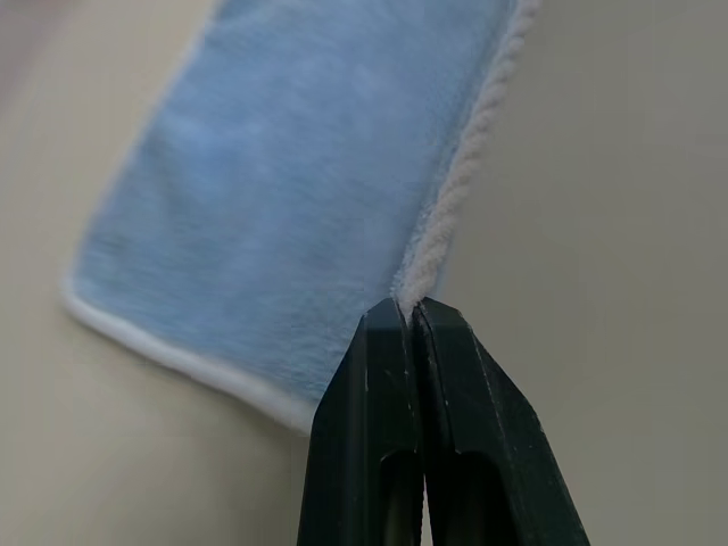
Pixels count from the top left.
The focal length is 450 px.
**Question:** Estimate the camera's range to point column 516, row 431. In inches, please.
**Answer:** Maybe 2.4 inches.

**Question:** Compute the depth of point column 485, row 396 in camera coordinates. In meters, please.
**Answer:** Looks like 0.065 meters.

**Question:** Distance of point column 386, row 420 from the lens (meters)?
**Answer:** Roughly 0.060 meters.

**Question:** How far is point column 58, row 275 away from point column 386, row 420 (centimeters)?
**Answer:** ~21.5 centimeters

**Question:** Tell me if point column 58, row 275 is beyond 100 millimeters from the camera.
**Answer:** yes

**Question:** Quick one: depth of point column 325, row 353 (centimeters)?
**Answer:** Point column 325, row 353 sits about 11.4 centimeters away.

